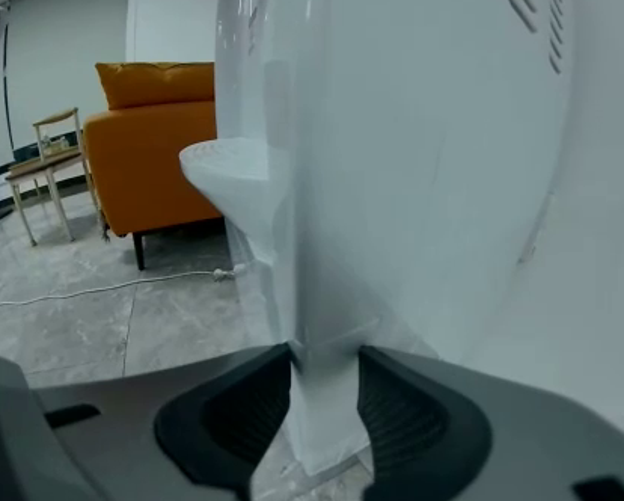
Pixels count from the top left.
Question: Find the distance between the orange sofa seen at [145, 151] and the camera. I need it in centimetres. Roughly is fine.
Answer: about 57 centimetres

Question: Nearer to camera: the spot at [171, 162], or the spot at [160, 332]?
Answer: the spot at [160, 332]

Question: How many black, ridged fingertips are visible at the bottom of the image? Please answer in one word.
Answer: Two

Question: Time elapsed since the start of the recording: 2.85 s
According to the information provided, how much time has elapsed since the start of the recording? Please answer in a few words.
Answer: 2.85 seconds

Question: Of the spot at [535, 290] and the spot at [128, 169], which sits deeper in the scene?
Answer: the spot at [128, 169]

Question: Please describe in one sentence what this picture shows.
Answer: A gripper is positioned before a large, glossy white object, with an orange sofa, a wooden chair and a white cable on a grey tiled floor in the background.

